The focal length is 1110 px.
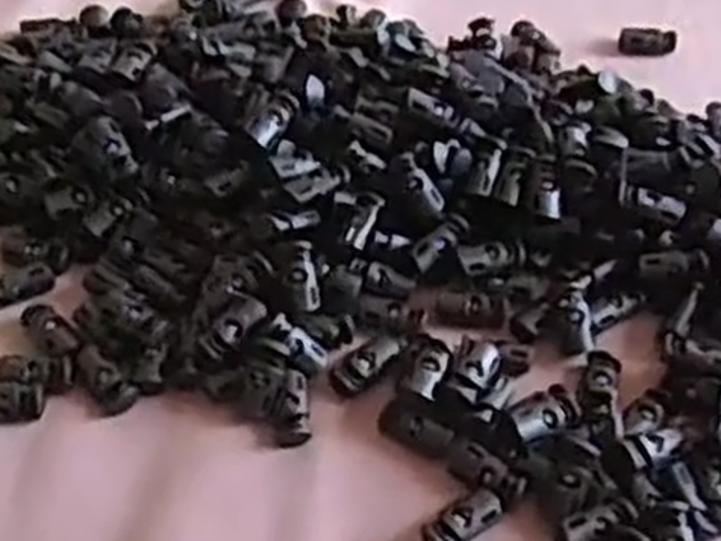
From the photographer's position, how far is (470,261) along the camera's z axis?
0.43 m

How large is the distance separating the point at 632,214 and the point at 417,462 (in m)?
0.13

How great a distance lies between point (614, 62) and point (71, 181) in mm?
263

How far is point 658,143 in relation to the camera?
0.46m

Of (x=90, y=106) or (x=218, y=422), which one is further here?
(x=90, y=106)

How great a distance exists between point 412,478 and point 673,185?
0.521 feet

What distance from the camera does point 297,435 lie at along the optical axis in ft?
1.28

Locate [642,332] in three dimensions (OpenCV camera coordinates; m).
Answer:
(0.109, 0.024, 0.429)

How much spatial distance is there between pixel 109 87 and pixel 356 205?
11.7 centimetres

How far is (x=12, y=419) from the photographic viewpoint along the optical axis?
1.300 feet

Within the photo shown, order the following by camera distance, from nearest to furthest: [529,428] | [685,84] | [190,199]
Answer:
[529,428], [190,199], [685,84]

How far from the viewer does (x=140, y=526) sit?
1.214 ft

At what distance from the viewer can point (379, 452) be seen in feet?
1.29

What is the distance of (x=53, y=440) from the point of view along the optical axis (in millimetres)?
395

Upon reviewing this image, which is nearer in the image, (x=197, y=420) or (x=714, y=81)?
(x=197, y=420)

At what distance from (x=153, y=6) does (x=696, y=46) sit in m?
0.27

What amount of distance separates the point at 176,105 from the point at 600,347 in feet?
0.64

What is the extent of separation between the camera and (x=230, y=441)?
1.299ft

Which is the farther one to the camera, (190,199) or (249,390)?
(190,199)

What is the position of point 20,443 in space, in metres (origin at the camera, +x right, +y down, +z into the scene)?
(-0.121, 0.061, 0.394)

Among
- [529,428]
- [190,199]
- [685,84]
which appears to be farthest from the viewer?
[685,84]

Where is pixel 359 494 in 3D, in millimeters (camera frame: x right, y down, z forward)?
(0, 77, 383)

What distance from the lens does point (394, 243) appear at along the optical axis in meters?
0.43
